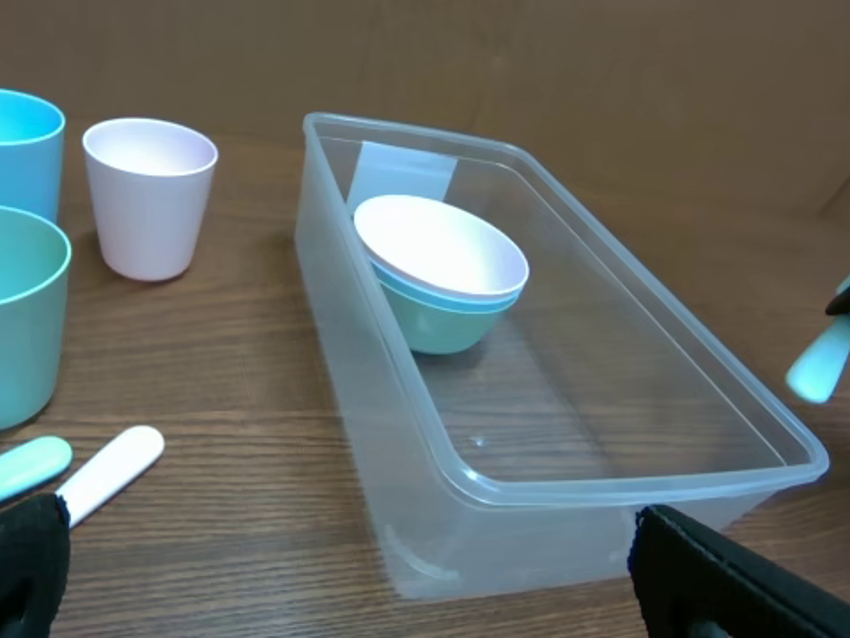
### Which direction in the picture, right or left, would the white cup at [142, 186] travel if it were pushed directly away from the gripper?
Left.

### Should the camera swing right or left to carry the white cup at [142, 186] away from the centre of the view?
Right.

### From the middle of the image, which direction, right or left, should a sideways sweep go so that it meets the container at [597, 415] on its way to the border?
Right.

